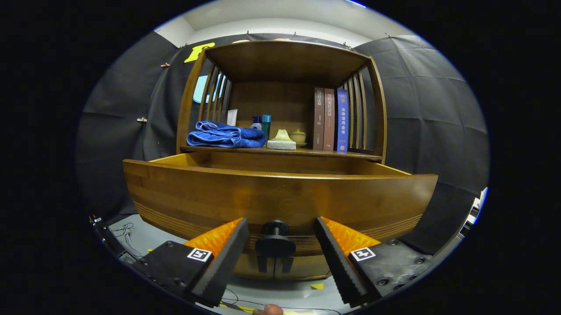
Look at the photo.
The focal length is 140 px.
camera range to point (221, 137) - 306 millimetres
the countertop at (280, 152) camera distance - 311 millimetres
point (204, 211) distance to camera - 132 millimetres
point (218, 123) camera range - 420 millimetres
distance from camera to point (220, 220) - 134 millimetres
